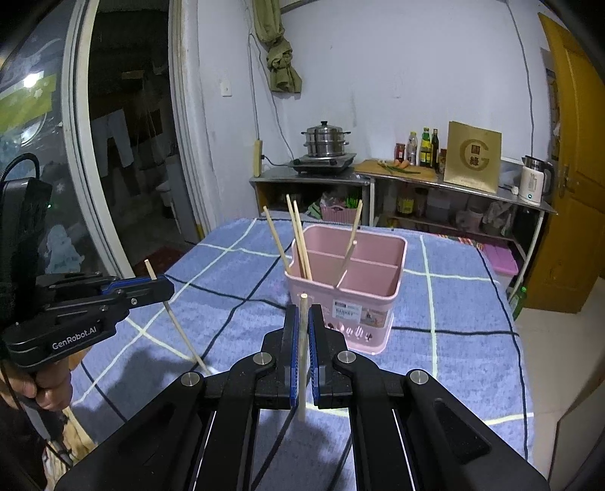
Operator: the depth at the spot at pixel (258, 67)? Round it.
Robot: Maybe 116 centimeters.
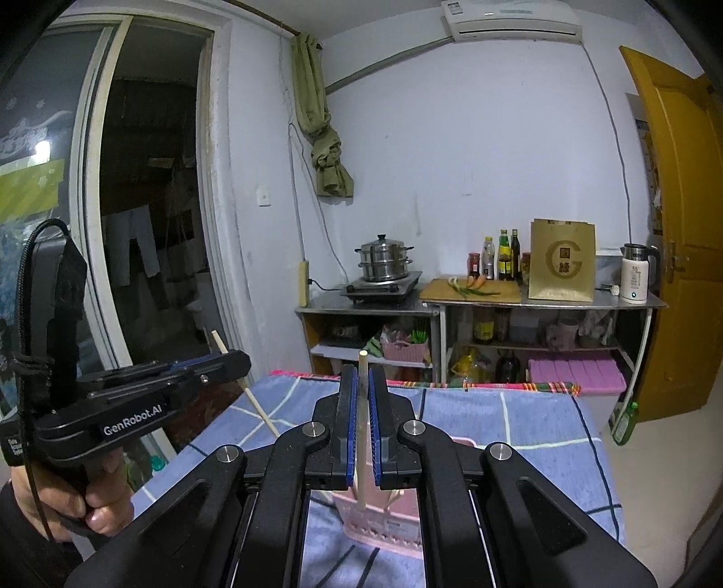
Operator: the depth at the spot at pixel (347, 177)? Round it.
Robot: Maybe 159 centimeters.
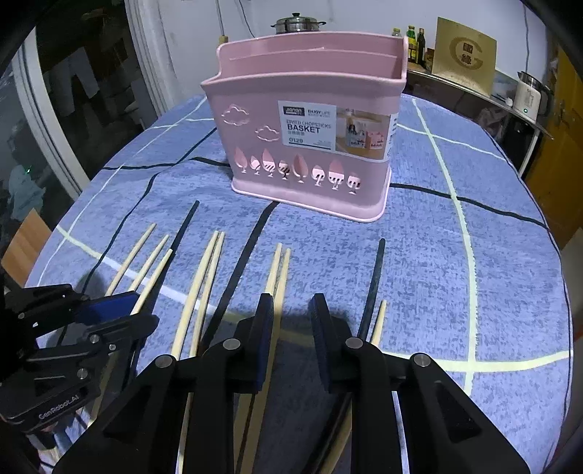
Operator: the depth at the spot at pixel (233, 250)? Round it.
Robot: Maybe 16 centimeters.
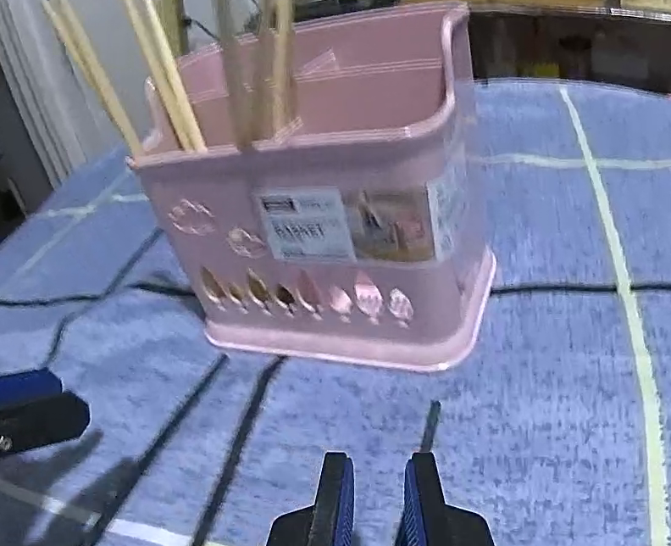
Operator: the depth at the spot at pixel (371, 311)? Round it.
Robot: Maybe 22 centimeters.
